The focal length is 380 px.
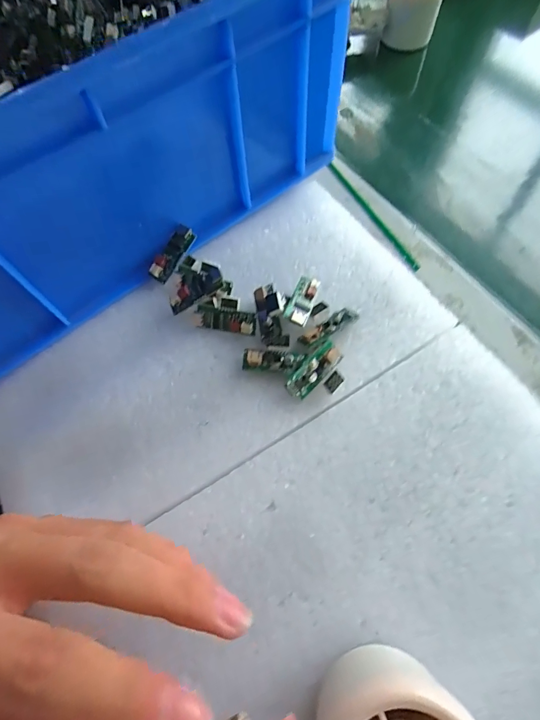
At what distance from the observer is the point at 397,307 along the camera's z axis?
23.8cm

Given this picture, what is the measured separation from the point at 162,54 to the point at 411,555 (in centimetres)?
24.8

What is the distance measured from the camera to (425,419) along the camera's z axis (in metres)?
0.207

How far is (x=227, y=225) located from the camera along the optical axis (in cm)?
27.1

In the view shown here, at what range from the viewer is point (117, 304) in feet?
0.818

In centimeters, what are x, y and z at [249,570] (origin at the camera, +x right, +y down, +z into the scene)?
(-1.0, 9.9, 18.0)

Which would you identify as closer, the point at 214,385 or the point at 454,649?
the point at 454,649

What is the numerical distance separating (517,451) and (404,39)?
45.5cm

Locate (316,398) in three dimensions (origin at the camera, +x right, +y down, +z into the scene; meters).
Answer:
(0.026, 0.022, 0.214)

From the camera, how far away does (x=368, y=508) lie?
190 mm

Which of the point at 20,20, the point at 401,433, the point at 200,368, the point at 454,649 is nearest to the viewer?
the point at 454,649

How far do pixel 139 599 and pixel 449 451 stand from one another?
6.30 inches

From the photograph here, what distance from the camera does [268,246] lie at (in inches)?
10.34

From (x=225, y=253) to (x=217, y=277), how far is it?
38 millimetres

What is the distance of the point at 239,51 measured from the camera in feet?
0.612

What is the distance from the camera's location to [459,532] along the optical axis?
0.184 metres

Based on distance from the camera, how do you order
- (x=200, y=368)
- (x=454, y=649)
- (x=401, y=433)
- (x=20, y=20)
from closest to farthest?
(x=454, y=649) → (x=401, y=433) → (x=200, y=368) → (x=20, y=20)

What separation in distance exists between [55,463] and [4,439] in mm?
37

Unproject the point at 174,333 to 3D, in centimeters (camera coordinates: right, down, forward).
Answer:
(-5.9, -1.7, 23.7)

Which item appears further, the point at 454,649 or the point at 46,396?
the point at 46,396

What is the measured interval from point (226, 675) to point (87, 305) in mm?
212

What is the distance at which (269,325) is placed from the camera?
22.8 centimetres

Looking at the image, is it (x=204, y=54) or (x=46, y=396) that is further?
(x=46, y=396)
